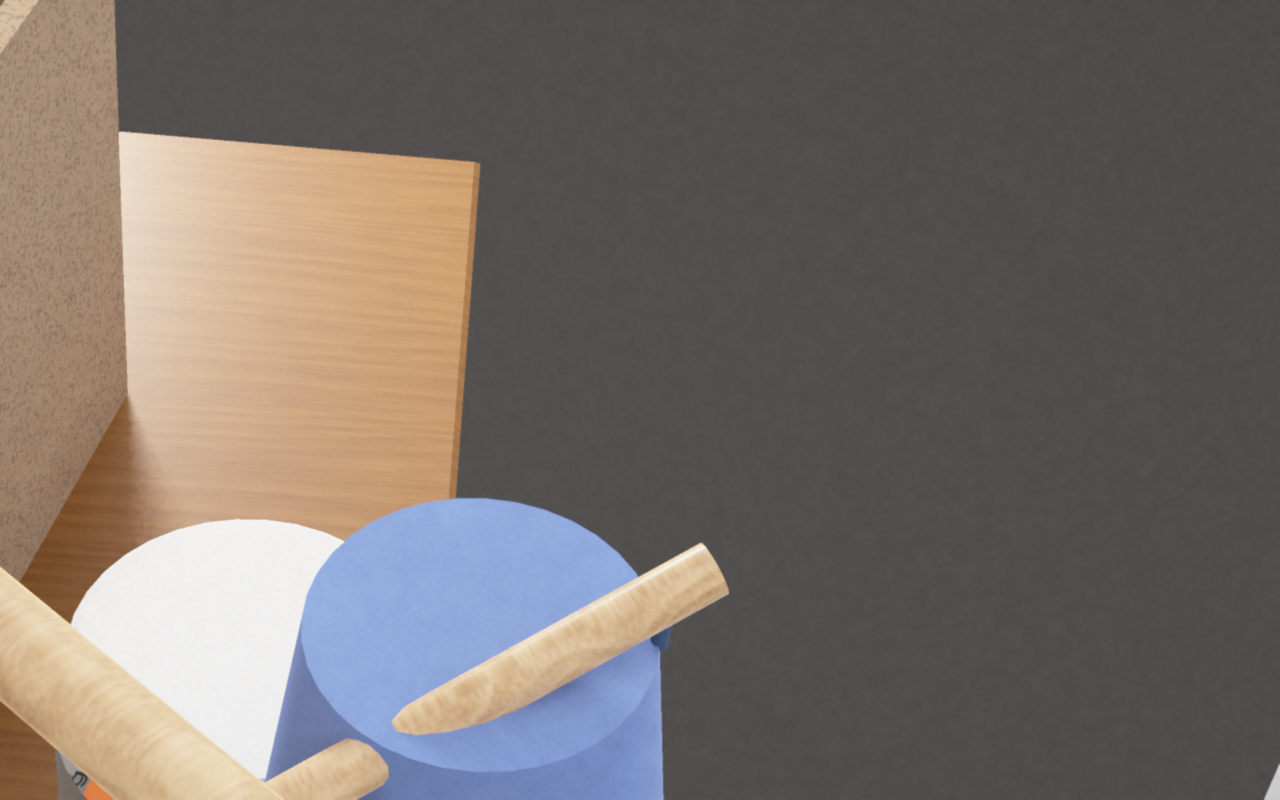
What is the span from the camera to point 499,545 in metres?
0.442

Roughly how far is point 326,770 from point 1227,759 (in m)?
1.405

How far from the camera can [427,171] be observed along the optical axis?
0.872 meters

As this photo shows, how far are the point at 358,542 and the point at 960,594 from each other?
1.406 meters

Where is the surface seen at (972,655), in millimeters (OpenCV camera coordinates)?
(217, 167, 1779)

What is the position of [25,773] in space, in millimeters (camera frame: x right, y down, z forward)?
(-155, 94, 688)

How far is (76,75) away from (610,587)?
296mm

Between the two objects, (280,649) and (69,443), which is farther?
(69,443)

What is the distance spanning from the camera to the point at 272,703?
55.1 cm

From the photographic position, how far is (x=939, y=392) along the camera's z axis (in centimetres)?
195.4

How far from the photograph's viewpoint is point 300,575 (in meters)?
0.576

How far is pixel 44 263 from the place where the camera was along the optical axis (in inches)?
27.08

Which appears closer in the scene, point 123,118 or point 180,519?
point 180,519

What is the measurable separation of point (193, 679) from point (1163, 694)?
1.300 m

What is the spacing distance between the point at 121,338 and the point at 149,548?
0.202 meters

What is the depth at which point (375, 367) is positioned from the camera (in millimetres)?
806

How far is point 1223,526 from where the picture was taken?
1.888 m

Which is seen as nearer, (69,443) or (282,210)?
(69,443)

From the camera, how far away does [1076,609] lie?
1.818 metres

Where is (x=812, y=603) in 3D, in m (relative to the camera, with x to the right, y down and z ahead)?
(0.114, 0.134, 1.796)

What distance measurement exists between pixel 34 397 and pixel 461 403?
141 millimetres

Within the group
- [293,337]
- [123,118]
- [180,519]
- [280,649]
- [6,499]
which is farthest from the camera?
[123,118]

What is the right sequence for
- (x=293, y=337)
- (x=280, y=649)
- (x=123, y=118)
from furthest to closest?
(x=123, y=118)
(x=293, y=337)
(x=280, y=649)
